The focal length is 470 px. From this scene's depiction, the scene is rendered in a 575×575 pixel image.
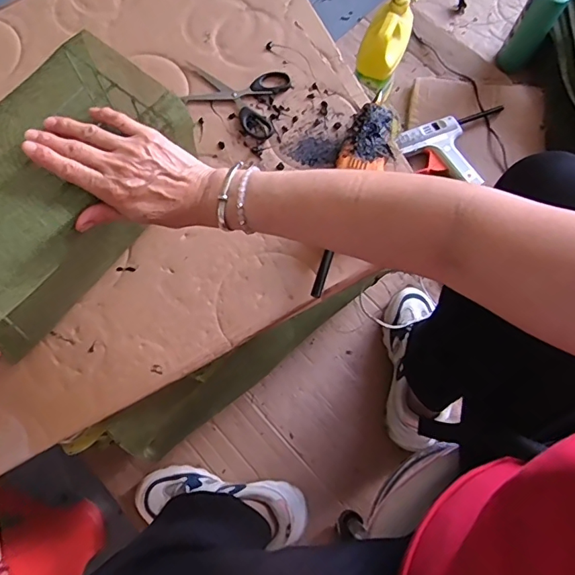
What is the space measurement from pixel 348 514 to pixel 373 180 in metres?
0.59

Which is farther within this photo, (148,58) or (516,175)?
(148,58)

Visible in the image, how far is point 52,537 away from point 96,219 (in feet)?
1.70

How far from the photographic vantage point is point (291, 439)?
0.81 m

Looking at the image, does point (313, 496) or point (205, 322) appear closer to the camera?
point (205, 322)

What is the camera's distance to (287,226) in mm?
393

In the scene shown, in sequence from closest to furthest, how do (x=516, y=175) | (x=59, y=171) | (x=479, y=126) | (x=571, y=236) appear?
(x=571, y=236)
(x=59, y=171)
(x=516, y=175)
(x=479, y=126)

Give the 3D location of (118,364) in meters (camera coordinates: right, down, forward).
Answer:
(-0.180, 0.079, 0.508)

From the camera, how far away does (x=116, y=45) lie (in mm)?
596

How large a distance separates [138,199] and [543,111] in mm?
847

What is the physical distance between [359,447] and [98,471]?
1.393 ft

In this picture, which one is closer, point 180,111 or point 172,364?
point 180,111

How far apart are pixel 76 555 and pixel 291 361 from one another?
42.2 centimetres

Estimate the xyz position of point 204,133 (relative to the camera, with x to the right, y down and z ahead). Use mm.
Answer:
(-104, -194, 573)

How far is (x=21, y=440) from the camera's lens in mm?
487

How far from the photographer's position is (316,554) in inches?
18.90

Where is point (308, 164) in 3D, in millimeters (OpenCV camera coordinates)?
(25, -152, 566)

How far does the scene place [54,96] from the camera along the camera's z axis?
1.391ft

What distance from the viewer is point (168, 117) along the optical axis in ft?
1.40

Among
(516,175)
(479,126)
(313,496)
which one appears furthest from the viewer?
(479,126)

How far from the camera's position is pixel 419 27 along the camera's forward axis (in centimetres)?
101.7

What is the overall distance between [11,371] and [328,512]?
524 mm

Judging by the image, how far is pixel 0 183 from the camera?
1.298ft
